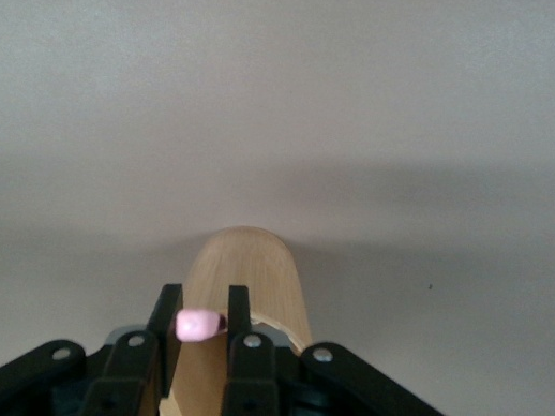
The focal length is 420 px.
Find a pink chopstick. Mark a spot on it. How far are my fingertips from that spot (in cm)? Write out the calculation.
Where the fingertips would meet: pixel (207, 311), depth ~ 16.4 cm
Pink chopstick: pixel (196, 325), depth ~ 16.2 cm
Ahead = object depth - fingertip depth = 16.2 - 16.4 = -0.2 cm
Right of the fingertips ~ -0.4 cm
Down from the fingertips ~ 0.5 cm
Total distance = sqrt(ahead**2 + right**2 + down**2) = sqrt((-0.2)**2 + (-0.4)**2 + 0.5**2) = 0.7 cm
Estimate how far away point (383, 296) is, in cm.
32.2
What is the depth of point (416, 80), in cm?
29.2
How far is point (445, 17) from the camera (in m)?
0.283
